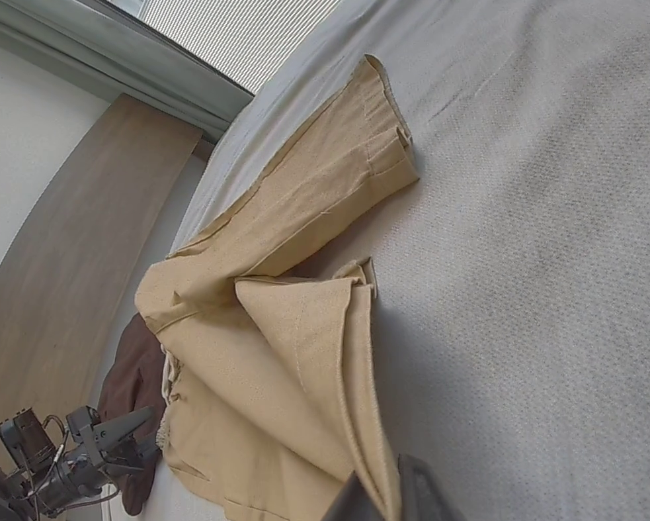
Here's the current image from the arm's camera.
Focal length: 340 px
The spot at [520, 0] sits 174 mm from the camera.
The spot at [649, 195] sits 76 mm from the camera.
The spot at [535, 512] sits 70 mm from the camera.
